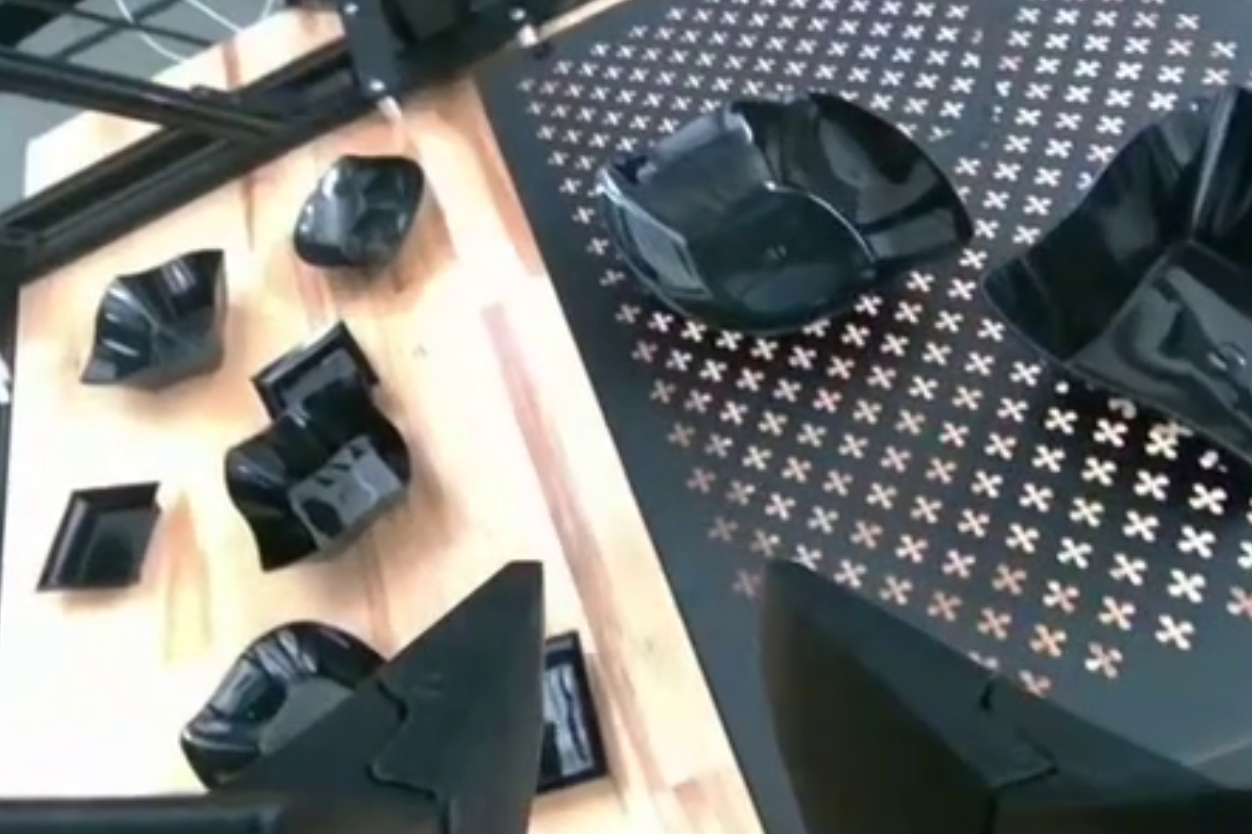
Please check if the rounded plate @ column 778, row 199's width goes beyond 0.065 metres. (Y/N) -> Y
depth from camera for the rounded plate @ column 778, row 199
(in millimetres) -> 252 millimetres
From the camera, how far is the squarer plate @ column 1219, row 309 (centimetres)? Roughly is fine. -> 22 centimetres
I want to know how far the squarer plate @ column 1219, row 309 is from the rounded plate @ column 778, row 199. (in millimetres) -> 112 millimetres
